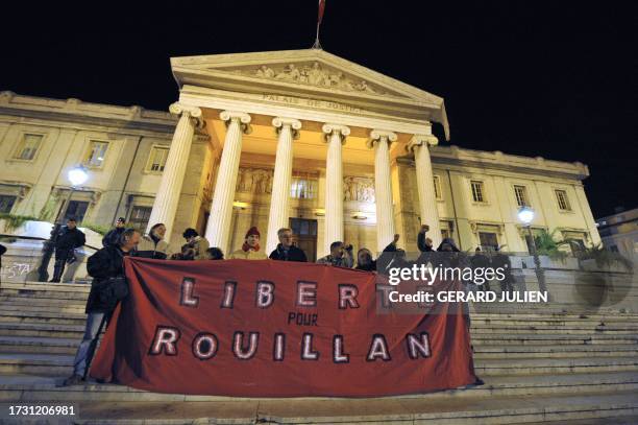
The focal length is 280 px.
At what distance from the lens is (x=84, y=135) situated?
17.4 m

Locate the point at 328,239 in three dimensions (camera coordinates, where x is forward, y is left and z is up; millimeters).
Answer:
(12664, -454, -1243)

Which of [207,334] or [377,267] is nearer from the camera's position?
[207,334]

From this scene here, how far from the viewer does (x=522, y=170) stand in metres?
21.6

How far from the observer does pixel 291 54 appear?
50.6 ft

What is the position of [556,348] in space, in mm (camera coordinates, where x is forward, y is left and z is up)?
(5688, -4884, -2791)

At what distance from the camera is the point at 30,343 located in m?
4.47

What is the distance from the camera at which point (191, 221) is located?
45.2ft

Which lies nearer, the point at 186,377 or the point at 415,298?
the point at 186,377

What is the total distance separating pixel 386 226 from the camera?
1316 centimetres

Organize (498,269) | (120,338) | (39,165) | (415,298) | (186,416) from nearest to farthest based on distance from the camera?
(186,416)
(120,338)
(415,298)
(498,269)
(39,165)

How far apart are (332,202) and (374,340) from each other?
31.9ft

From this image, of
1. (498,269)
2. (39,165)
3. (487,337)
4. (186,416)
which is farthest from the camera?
(39,165)

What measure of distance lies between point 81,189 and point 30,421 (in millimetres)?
17455

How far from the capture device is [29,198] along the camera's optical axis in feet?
50.3

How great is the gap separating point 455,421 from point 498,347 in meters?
3.33

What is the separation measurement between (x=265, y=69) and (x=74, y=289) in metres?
13.1

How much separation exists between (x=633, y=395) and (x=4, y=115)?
28.6 m

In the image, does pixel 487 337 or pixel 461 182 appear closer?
pixel 487 337

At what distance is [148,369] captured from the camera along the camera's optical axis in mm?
3277

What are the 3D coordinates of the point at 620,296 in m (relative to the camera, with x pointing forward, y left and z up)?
(13.37, -14.61, -4.04)

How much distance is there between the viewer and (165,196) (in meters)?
11.9

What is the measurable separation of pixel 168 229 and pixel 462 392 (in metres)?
11.4
